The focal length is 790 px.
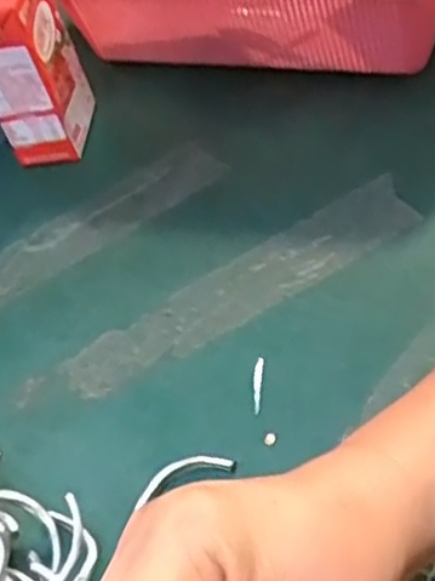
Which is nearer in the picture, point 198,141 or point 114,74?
point 198,141

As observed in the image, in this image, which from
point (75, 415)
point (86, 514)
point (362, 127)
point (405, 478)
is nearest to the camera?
point (405, 478)

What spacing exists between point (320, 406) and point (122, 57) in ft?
1.047

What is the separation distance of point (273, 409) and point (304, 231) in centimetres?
11.3

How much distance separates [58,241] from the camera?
462 millimetres

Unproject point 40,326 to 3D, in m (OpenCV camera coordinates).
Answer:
(-0.092, 0.019, 0.423)

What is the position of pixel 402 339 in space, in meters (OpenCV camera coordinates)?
(0.087, 0.023, 0.368)

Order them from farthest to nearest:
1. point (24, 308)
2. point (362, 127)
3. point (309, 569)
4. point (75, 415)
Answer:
1. point (362, 127)
2. point (24, 308)
3. point (75, 415)
4. point (309, 569)

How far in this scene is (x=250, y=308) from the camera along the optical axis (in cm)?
40.0

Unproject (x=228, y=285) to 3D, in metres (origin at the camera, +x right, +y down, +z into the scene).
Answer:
(0.006, -0.003, 0.416)

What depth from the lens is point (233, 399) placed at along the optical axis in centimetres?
36.8

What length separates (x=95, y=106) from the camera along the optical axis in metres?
0.544

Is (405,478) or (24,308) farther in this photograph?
(24,308)

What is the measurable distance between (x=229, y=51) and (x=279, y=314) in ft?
0.697

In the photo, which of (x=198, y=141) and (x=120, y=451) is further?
(x=198, y=141)

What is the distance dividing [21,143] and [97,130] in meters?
0.051

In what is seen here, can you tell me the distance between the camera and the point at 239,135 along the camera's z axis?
49.3 cm

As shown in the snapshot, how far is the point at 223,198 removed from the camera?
0.463 metres

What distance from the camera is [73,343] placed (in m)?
0.411

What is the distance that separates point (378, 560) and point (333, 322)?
0.183 meters

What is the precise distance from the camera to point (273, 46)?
1.654ft

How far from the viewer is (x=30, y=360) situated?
41.0cm

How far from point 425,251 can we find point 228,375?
0.118 m
